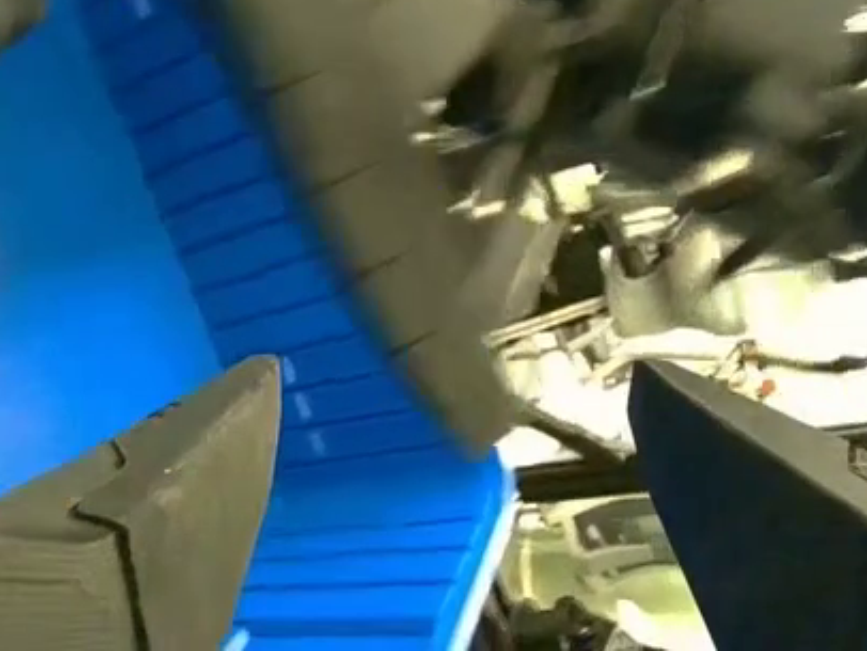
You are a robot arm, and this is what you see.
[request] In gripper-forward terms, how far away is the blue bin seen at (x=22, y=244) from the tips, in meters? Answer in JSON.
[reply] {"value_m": 0.30}
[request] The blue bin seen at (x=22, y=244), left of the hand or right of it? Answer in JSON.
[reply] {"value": "left"}
